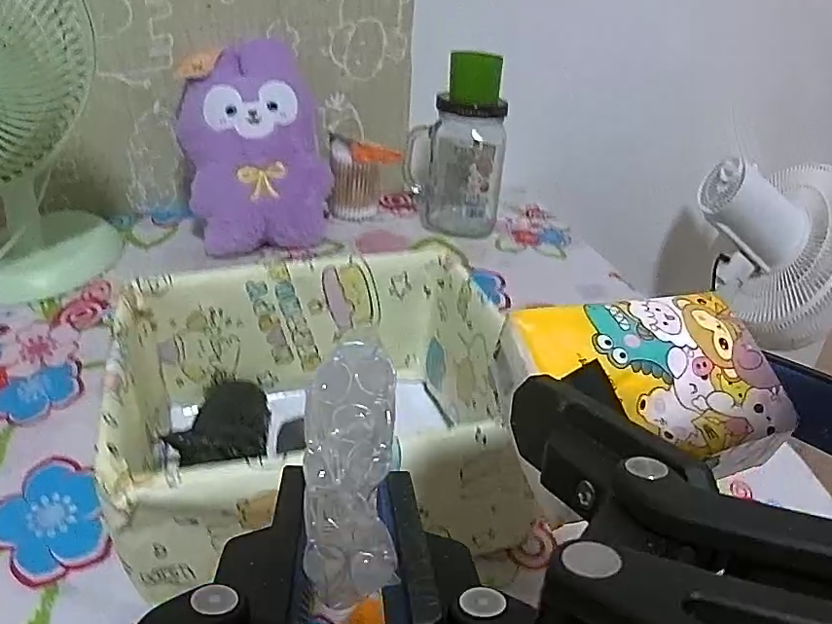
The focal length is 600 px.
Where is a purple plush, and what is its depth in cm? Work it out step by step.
Location: (254, 157)
Endpoints: (188, 160), (319, 136)
Apparent size = √((319 - 188)² + (160 - 136)²) = 133 px
Physical size ≈ 12.9 cm
Depth = focal length × physical size / apparent size = 600 × 12.9 / 133 = 58.2 cm
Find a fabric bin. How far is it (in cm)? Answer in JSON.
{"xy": [212, 520], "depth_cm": 21.5}
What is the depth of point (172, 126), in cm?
61.6
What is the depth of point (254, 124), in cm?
53.5
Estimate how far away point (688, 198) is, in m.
0.81
